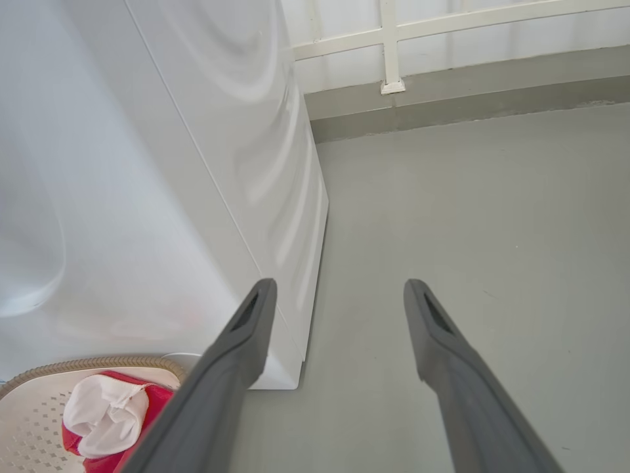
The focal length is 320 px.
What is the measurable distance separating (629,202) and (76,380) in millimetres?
883

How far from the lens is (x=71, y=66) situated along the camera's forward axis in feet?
0.52

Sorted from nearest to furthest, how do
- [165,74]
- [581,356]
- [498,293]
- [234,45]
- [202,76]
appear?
[165,74] < [202,76] < [234,45] < [581,356] < [498,293]

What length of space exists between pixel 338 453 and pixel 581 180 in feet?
2.12

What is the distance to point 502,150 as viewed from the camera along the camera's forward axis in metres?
0.71

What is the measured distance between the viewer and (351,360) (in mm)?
443

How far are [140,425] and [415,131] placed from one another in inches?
33.19

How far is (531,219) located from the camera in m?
0.55

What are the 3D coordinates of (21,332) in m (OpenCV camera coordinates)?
(-0.339, 0.111, 0.373)

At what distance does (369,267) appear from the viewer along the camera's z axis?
558 millimetres

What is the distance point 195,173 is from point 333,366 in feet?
1.07

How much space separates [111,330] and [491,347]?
0.45 m

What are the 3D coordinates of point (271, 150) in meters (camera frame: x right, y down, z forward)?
(-0.051, -0.103, 0.385)

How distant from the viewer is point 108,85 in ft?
0.55

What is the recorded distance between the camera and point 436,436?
35.0 cm

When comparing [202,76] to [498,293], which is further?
[498,293]

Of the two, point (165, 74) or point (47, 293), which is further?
point (47, 293)

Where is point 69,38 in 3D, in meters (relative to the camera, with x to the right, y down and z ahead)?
(-0.116, -0.094, 0.151)

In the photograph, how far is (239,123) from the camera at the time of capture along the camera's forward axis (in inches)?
12.17

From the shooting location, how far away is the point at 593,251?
1.545 feet

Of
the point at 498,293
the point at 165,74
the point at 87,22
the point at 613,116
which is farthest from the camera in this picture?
the point at 613,116

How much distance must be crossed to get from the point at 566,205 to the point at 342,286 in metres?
0.43

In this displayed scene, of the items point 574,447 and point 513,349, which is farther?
point 513,349
